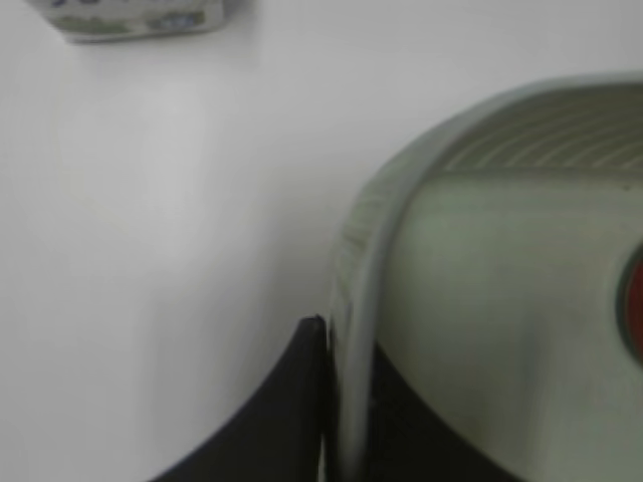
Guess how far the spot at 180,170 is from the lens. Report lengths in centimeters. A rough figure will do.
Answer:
Its depth is about 21 cm.
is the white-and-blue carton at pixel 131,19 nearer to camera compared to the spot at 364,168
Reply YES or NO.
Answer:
YES
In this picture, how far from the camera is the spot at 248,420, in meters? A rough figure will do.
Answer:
Close to 0.08 m.
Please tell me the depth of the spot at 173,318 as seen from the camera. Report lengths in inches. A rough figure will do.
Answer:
8 in.
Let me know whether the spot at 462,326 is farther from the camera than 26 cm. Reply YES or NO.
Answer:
NO
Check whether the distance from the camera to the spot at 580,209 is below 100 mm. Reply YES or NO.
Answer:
NO
